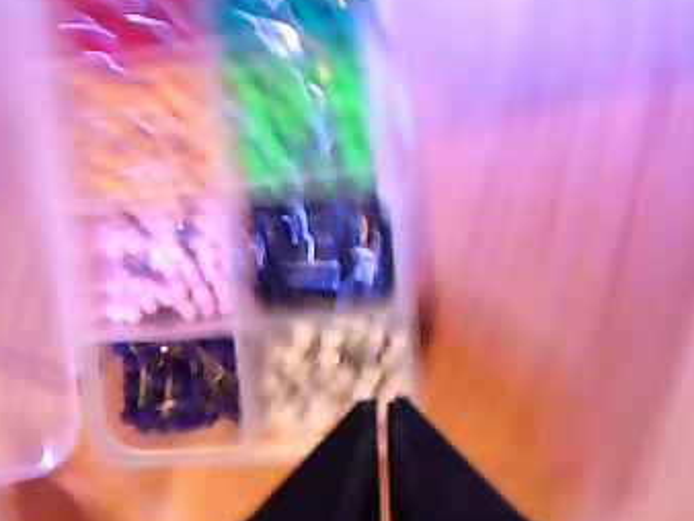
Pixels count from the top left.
Is pixel 366,413 at less than 2 inches from the camera?
1) Yes
2) No
2
Find the depth of pixel 81,273.
1) 2 inches
2) 7 inches
3) 3 inches
4) 1 inch
2
Is the camera closer to pixel 60,392 than to pixel 479,509?
1) Yes
2) No
2
